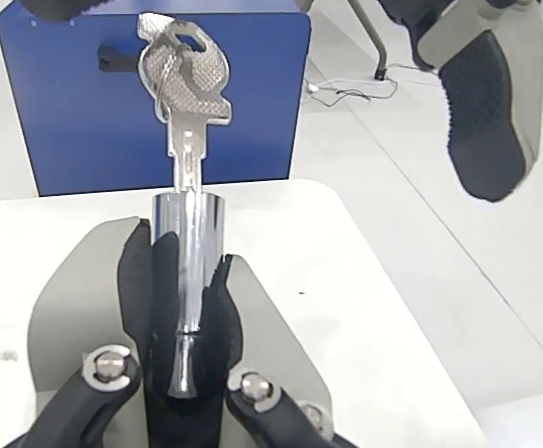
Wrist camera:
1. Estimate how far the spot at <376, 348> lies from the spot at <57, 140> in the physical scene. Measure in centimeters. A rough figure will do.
52 cm
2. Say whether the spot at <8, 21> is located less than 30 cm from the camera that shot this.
no
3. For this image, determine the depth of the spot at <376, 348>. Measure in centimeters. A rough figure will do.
49 cm
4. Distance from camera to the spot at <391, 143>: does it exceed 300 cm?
no
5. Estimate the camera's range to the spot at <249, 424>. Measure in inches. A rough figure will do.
3 in
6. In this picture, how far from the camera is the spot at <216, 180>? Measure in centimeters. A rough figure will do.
74 cm
